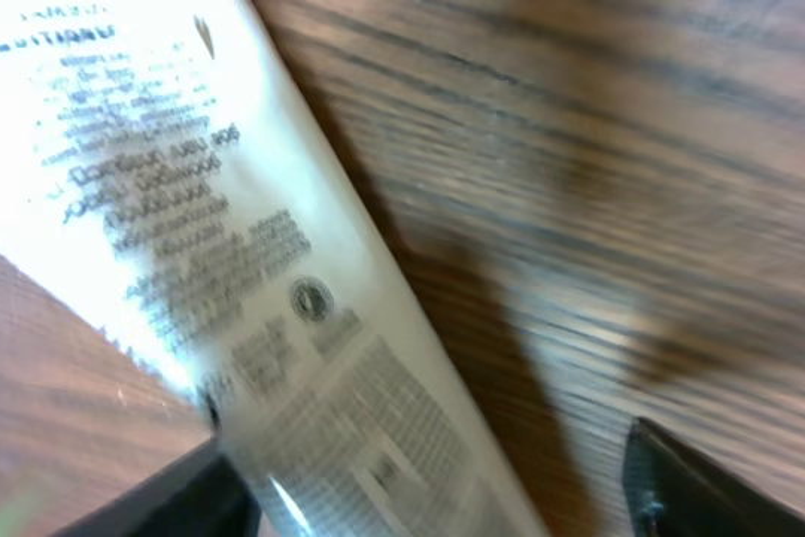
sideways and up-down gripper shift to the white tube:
left 1.6 inches, then up 2.0 inches
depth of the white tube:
2.8 inches
